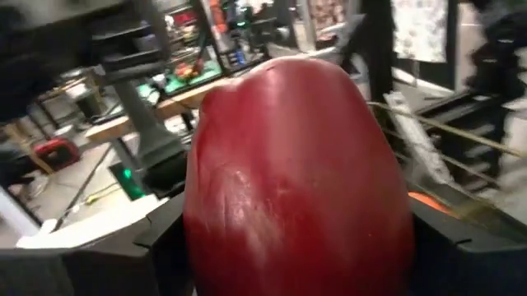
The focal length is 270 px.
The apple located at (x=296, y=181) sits 2.5 inches from the camera.
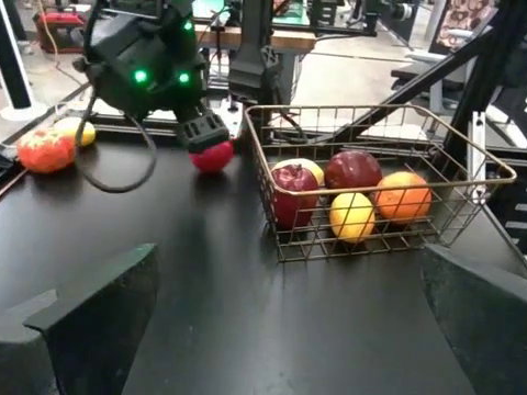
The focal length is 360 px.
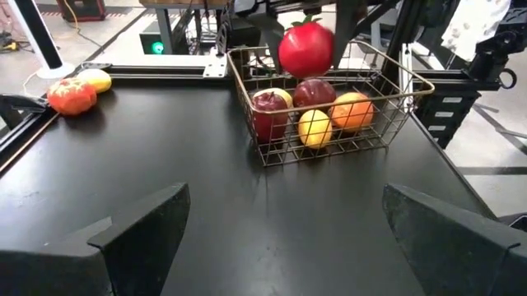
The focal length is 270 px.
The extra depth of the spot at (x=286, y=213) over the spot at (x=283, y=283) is 2.8 inches.
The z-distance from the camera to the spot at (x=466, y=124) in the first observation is 18.3 inches.
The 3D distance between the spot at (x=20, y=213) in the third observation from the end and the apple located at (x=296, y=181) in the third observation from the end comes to 125.4 inches.
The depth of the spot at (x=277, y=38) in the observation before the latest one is 61.6 inches.
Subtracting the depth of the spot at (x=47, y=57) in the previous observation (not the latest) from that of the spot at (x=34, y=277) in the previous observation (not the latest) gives -139.2 inches.
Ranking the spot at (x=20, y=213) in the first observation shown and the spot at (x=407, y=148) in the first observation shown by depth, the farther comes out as the spot at (x=20, y=213) in the first observation shown.
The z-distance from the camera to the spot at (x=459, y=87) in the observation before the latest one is 75.1 inches.
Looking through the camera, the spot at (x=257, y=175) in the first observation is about 2.5 inches away.
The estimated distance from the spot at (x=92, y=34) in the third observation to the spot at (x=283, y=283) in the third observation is 166.3 inches.
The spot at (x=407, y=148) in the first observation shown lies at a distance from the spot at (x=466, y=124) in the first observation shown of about 5.9 inches.
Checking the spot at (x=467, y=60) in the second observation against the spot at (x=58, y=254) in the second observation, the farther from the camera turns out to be the spot at (x=467, y=60) in the second observation.
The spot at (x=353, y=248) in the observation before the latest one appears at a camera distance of 17.7 inches.
